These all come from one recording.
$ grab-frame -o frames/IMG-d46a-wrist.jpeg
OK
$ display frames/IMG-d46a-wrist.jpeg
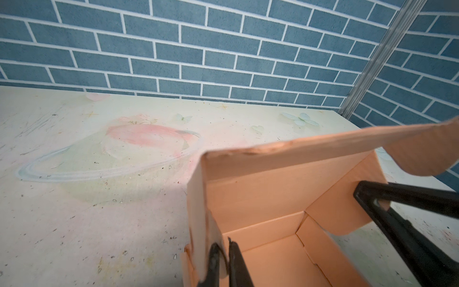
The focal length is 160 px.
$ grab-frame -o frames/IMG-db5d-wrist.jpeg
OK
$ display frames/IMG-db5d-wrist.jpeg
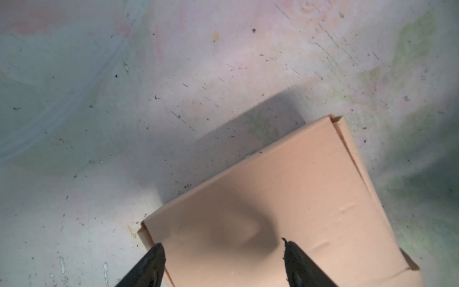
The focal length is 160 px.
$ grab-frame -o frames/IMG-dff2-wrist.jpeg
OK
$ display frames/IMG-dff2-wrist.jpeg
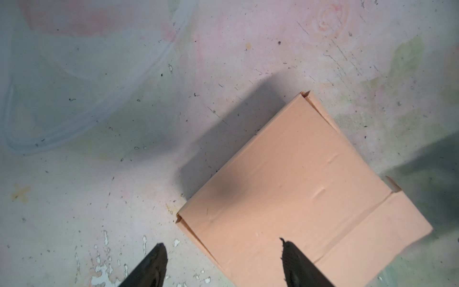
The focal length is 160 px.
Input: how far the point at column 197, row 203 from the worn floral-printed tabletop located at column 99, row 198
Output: Approx. 130 mm
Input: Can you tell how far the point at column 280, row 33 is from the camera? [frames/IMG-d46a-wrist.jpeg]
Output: Approx. 468 mm
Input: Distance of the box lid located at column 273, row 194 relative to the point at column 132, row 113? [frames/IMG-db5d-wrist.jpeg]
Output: Approx. 137 mm
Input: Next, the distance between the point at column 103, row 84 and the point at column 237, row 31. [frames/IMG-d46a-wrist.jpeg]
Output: Approx. 380 mm
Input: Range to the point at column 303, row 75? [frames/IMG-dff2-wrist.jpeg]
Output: Approx. 171 mm
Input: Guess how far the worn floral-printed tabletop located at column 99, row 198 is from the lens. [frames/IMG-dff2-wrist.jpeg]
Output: Approx. 183 mm
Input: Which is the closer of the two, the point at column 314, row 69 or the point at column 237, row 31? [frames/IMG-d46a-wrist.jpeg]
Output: The point at column 237, row 31
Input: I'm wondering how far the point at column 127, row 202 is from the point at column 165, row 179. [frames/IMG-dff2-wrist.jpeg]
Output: Approx. 51 mm
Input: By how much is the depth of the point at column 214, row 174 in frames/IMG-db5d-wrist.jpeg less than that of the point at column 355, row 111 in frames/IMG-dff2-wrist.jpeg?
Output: 24 mm
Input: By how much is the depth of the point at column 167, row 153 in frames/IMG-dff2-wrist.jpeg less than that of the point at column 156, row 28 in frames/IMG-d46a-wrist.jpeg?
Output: 208 mm
